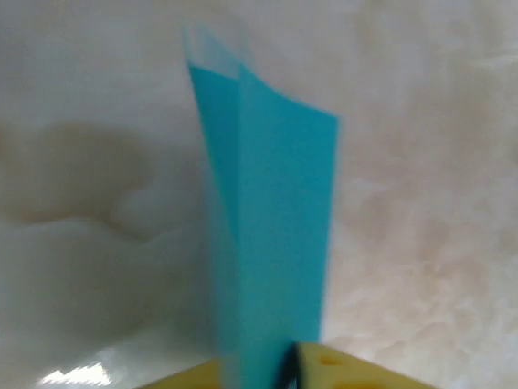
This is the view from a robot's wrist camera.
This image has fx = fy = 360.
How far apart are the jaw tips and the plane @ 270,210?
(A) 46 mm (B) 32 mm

(A)

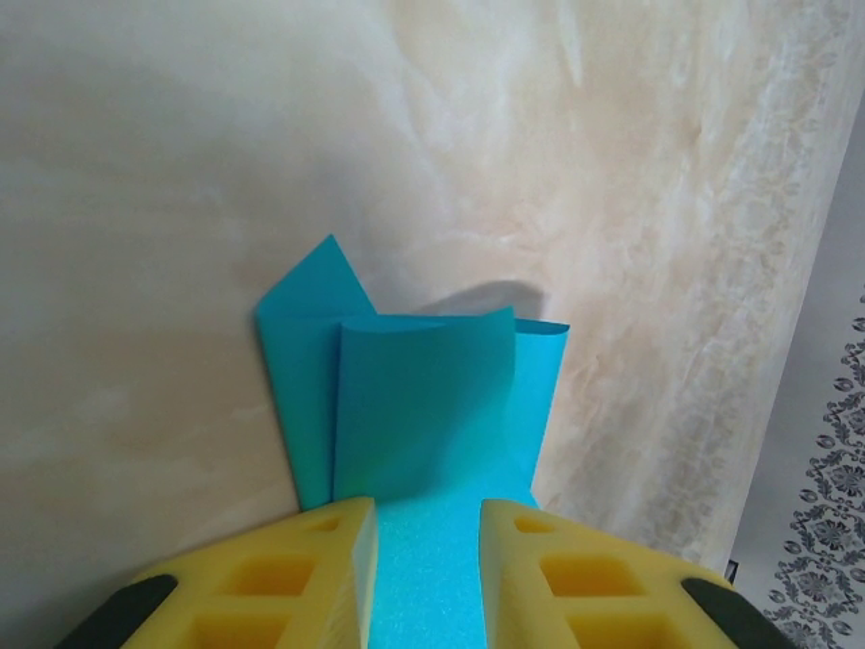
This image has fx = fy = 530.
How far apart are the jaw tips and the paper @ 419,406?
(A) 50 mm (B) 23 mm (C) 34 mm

(B)

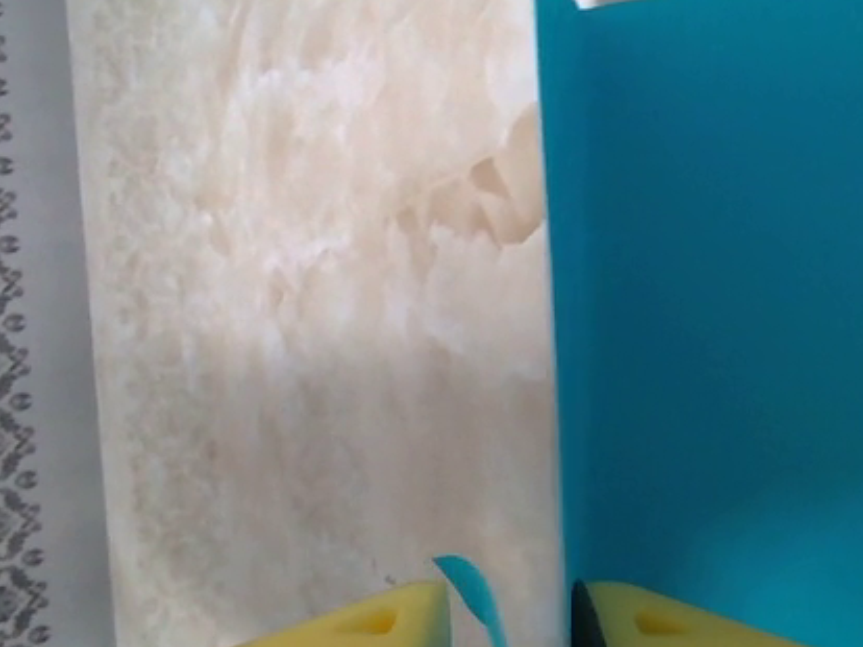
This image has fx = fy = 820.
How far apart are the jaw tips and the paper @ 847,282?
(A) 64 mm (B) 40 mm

(A)

